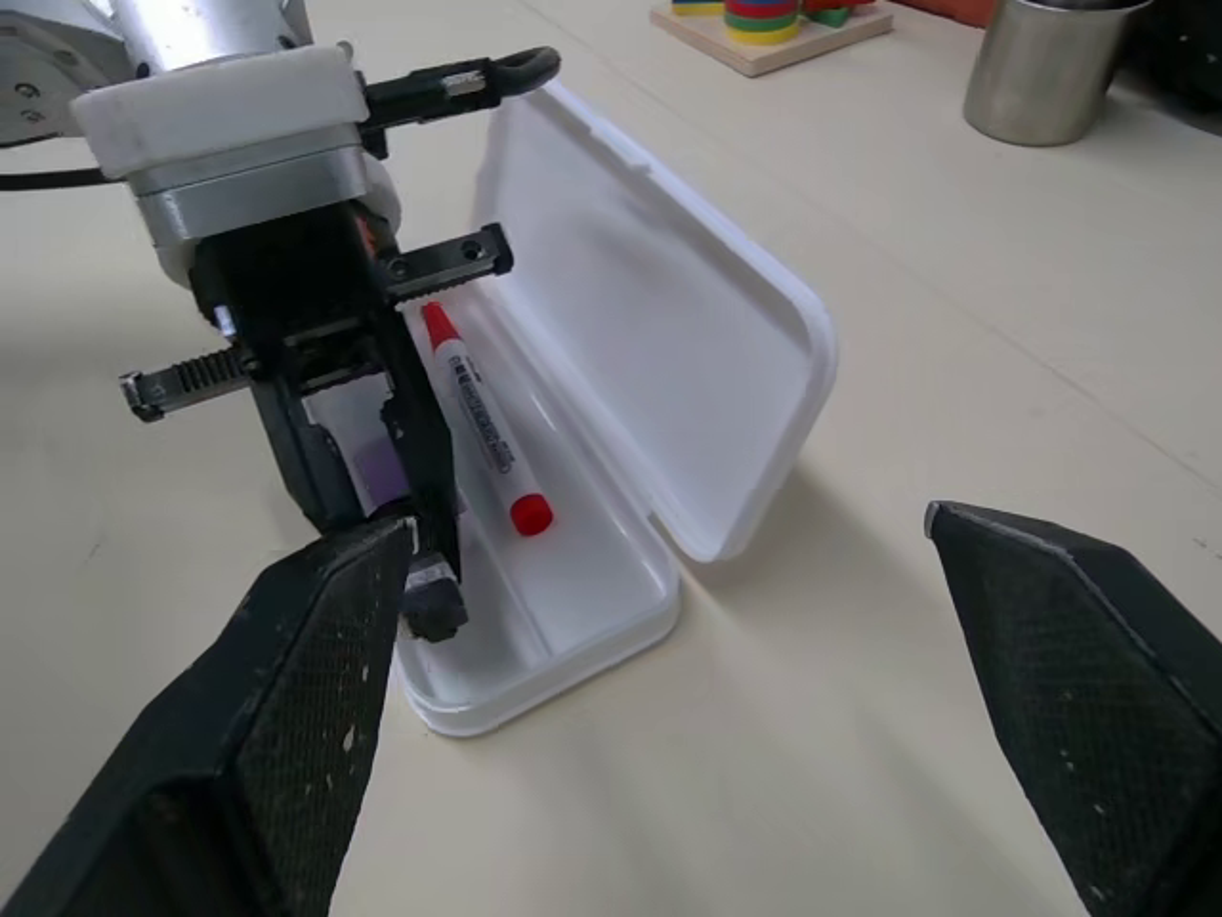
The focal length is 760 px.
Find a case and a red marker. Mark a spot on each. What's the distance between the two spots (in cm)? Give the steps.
Case: at (655, 358), depth ≈ 24.0 cm
Red marker: at (516, 482), depth ≈ 26.1 cm
Offset across the image ≈ 6.1 cm
Depth offset = 26.1 − 24.0 = 2.1 cm
Total distance = √(offset across the image² + depth offset²) = √(6.1² + 2.1²) = 6.5 cm
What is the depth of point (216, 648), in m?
0.067
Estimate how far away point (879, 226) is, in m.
0.371
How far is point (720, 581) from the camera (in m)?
0.239
